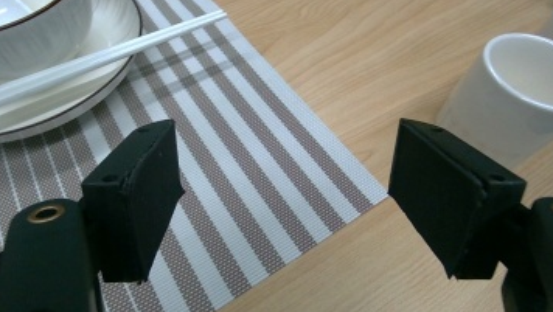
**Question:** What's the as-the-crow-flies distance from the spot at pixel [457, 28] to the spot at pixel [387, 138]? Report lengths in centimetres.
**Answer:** Approx. 16.2 centimetres

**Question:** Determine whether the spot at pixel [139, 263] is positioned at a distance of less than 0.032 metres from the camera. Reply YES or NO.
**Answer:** NO

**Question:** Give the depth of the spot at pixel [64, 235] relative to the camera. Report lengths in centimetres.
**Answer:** Approx. 6.3 centimetres

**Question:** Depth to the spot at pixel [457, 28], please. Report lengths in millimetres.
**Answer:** Approx. 324 millimetres

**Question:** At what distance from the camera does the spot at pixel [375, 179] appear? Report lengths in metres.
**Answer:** Approx. 0.227 metres

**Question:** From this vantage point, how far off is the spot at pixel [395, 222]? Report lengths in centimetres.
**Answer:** Approx. 21.1 centimetres

